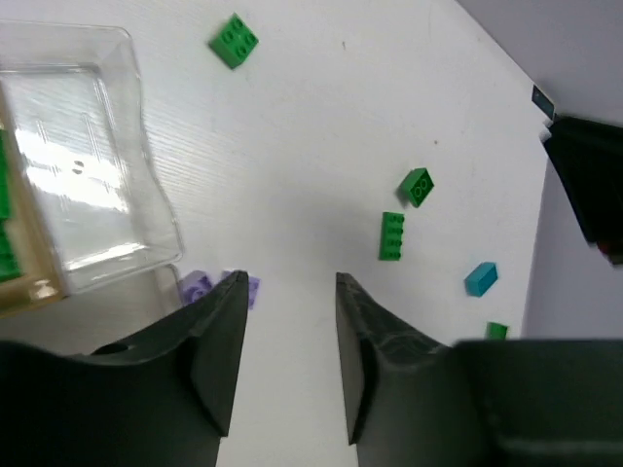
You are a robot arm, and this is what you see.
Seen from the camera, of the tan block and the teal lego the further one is the teal lego.
